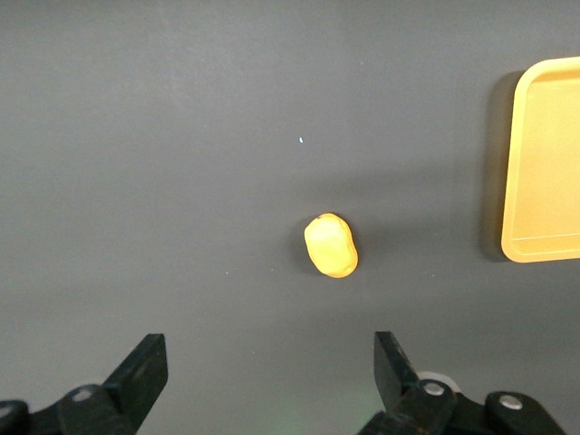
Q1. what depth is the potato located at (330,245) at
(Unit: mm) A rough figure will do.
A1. about 471 mm

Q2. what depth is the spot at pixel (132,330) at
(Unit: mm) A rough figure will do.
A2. about 562 mm

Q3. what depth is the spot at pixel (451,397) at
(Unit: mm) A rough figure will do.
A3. about 101 mm

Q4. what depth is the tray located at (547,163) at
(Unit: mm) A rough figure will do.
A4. about 478 mm

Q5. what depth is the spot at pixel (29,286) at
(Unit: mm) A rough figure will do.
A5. about 538 mm

